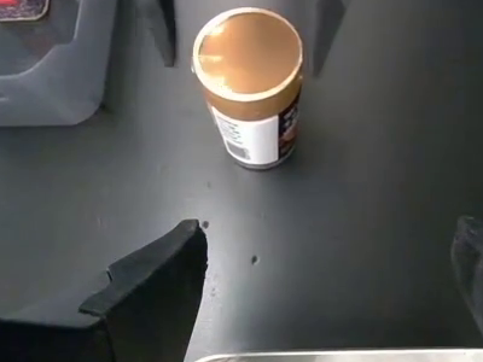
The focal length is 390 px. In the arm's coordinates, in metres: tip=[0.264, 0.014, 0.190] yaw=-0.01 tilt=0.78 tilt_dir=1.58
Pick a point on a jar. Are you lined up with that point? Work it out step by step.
Jar: at (251, 103)
Going straight down, the gripper lands at: (313, 306)
Offset right in the image ≈ -0.032 m
Offset up in the image ≈ 0.085 m
Image right, in the arm's axes = (cos(yaw), sin(yaw)) = (cos(-0.01), sin(-0.01)) = (1.000, -0.010)
Image up, in the arm's axes = (-sin(yaw), cos(yaw)) = (0.010, 1.000)
Move = offset right · image right + offset up · image up = -0.032 · (1.000, -0.010) + 0.085 · (0.010, 1.000) = (-0.031, 0.085) m
Target = tip + move = (0.264, 0.014) + (-0.031, 0.085) = (0.233, 0.099) m
Length of the move = √((-0.031)² + 0.085²) = 0.090 m
Lined up (within 0.02 m)? 0.090 ≥ 0.02, so no
